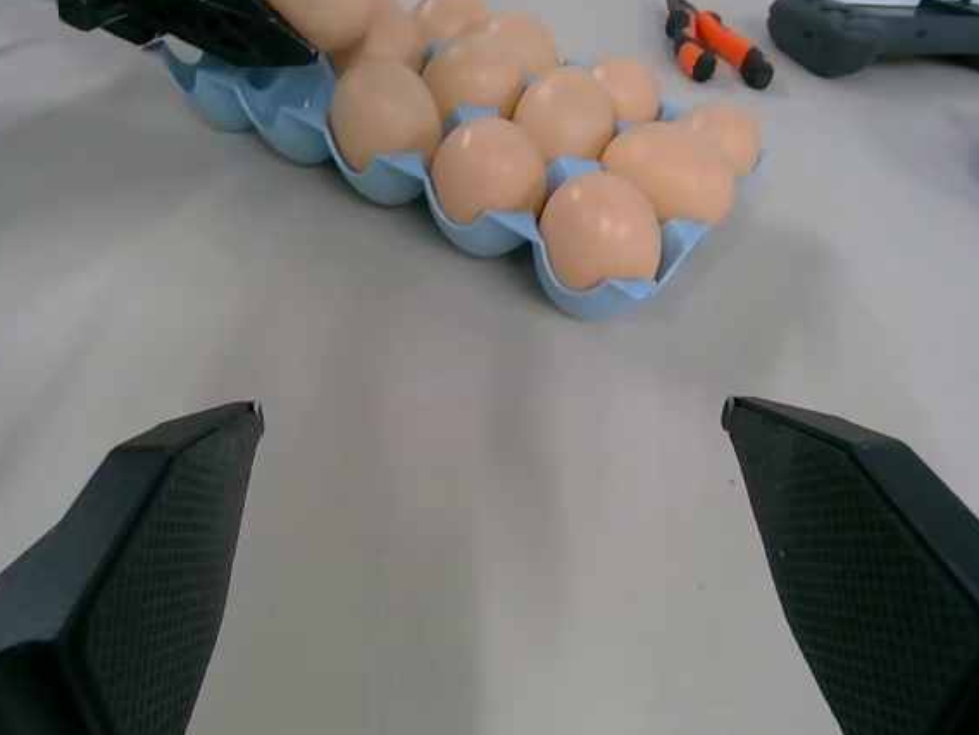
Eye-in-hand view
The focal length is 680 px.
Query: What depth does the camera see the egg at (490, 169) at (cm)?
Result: 23.5 cm
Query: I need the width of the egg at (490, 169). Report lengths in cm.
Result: 4.0 cm
